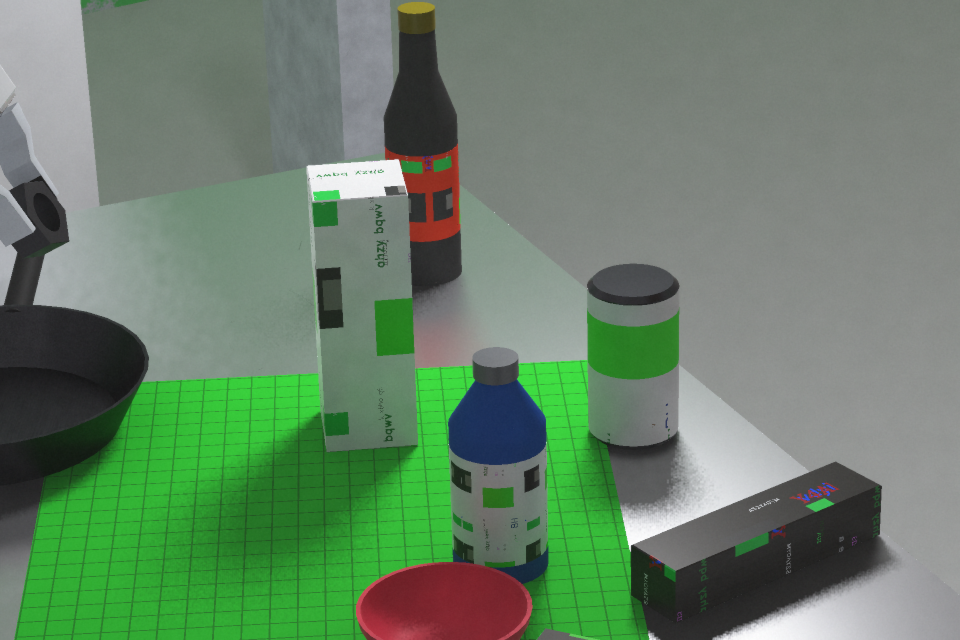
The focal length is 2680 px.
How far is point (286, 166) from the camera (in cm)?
407.9
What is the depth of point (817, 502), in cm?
178.2
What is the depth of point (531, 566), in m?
1.772
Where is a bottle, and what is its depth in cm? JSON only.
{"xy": [499, 471], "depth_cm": 173.3}
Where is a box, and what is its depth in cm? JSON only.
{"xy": [754, 541], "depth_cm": 174.2}
